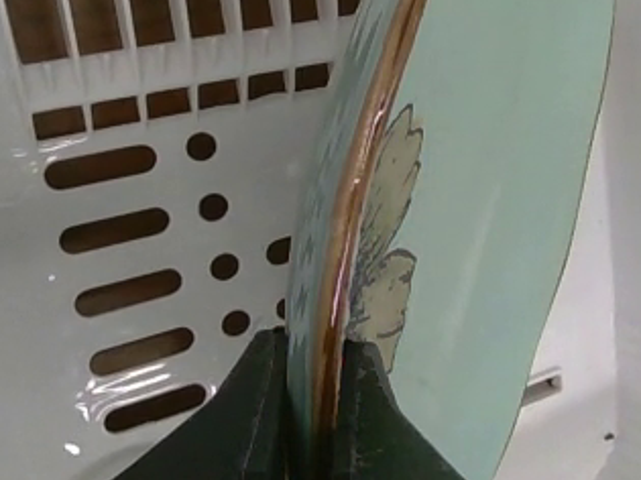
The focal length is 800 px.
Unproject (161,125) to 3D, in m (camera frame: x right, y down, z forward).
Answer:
(-0.045, -0.033, 0.226)

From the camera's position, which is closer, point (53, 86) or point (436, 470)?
point (436, 470)

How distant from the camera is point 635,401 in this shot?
0.977 feet

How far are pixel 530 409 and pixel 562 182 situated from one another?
98 mm

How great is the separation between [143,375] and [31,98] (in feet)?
0.28

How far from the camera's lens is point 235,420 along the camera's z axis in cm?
10.0

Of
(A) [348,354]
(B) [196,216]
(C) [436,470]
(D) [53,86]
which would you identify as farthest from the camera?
(B) [196,216]

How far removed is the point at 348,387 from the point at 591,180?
20.4 cm

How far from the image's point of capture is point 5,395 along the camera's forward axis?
22.4 cm

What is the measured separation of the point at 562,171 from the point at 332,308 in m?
0.15

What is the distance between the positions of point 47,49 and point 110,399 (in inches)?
3.95

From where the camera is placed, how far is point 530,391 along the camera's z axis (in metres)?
0.29

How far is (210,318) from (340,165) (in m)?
0.15

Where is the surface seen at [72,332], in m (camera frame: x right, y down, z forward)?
(-0.070, 0.026, 0.228)

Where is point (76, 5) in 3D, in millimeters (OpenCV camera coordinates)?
(-64, -62, 211)

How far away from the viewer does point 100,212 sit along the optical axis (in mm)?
224

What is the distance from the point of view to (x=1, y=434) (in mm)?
225

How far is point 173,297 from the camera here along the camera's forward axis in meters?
0.24

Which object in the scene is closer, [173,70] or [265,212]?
[173,70]

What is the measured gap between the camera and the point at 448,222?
0.621ft

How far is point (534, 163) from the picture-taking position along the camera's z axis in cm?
23.0

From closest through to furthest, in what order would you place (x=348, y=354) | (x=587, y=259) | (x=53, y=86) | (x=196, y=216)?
(x=348, y=354) → (x=53, y=86) → (x=196, y=216) → (x=587, y=259)
